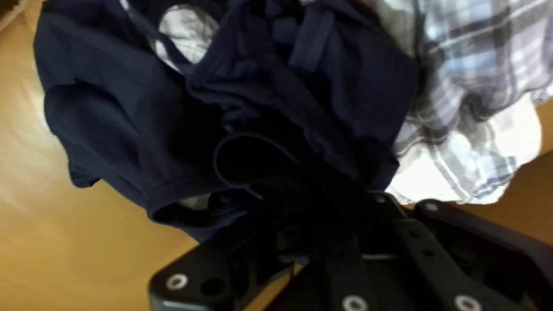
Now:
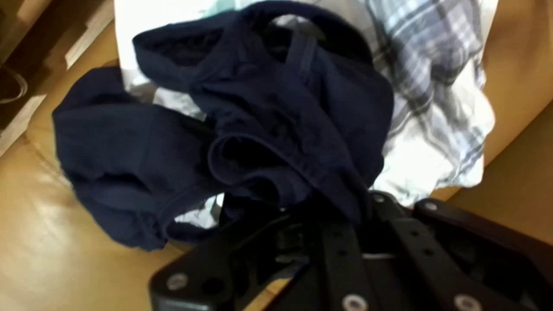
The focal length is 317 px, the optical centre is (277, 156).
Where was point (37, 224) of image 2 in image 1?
[27, 114]
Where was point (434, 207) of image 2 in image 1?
on the gripper
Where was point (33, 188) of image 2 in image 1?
[24, 76]
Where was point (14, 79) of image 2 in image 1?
out of view
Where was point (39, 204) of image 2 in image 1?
[30, 94]
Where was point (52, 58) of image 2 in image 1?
out of view
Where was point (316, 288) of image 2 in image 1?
on the gripper
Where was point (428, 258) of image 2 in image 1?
on the gripper
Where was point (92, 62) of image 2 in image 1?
out of view
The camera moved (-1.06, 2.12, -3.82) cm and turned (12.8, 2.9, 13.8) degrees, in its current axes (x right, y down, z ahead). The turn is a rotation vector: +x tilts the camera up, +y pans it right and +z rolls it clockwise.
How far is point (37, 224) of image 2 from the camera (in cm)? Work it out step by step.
Match in image 1: (27, 114)
Lens distortion: small
Corrected for the turn = (27, 114) rotated by (-12.8, -2.9, -13.8) degrees = (1, 251)
Disparity in x = 1 - 37 = -36 px
Pixels from centre = 1 - 277 = -276 px
Depth = (focal length * move right - pixels from centre * move ahead) / disparity = (317 * (-1.06) - (-276) * (-3.82)) / (-36) = (-336.02 - 1054.32) / (-36) = -1390.34 / (-36) = 38.6 cm
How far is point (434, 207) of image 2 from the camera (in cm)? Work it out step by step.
Match in image 1: it moves with the camera, so can't triangulate
Depth ≈ 12.1 cm
